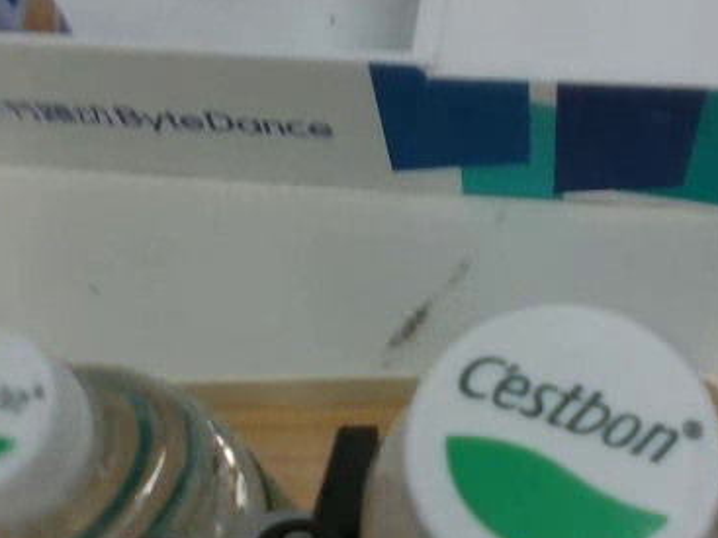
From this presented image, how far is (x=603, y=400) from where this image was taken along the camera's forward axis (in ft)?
0.494

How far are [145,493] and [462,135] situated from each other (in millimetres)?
195

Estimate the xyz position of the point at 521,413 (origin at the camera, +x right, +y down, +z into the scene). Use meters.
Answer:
(0.021, 0.018, 0.150)

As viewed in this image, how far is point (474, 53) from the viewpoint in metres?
0.355

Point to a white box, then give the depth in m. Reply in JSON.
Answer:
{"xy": [286, 108], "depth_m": 0.384}

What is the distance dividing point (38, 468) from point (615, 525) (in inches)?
3.94

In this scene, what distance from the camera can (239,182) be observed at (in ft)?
1.428

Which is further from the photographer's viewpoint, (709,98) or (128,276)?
(128,276)

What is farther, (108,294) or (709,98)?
(108,294)

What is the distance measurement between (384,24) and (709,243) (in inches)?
5.67

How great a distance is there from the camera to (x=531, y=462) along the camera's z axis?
5.74 inches

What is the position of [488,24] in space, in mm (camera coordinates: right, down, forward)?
(38, -72, 358)

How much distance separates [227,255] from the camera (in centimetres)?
42.4

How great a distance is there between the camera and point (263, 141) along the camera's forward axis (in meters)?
0.406

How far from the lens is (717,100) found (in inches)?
13.68

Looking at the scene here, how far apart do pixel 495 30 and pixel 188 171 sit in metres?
0.133

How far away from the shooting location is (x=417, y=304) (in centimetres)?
40.7
